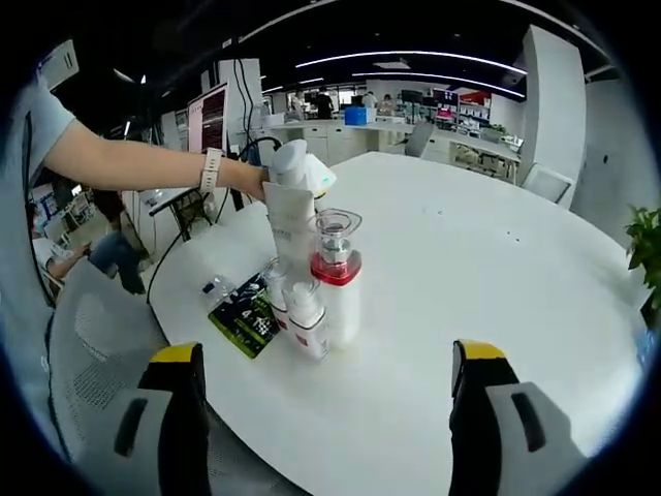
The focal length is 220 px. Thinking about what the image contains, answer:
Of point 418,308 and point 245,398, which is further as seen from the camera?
point 418,308

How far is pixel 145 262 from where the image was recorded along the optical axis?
4.450 feet

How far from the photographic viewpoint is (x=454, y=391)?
0.226 feet

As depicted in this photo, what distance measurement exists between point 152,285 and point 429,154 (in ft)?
7.639

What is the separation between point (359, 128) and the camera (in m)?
2.277

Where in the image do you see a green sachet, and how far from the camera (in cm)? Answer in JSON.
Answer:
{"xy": [246, 313], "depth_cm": 28.7}

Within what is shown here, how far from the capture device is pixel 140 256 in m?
1.339

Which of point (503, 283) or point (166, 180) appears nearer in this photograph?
point (166, 180)

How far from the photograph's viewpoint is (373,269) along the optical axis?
352 mm

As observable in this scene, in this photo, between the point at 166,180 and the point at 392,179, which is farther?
the point at 392,179

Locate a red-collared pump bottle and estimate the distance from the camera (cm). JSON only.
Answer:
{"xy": [336, 277], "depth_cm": 17.1}

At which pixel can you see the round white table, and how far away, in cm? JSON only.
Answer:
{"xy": [465, 269], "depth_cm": 32.9}

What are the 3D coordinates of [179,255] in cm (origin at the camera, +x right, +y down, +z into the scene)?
(-34.5, 1.9, 42.0)

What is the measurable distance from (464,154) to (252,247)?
4.311 metres

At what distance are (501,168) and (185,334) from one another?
405.9cm

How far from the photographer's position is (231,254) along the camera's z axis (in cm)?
40.9

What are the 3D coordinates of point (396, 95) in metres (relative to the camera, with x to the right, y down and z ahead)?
(1.695, -3.785, 4.273)

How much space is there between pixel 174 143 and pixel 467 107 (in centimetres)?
651.2

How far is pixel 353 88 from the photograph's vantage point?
177.07 inches

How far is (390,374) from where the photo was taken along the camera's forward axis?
207 mm
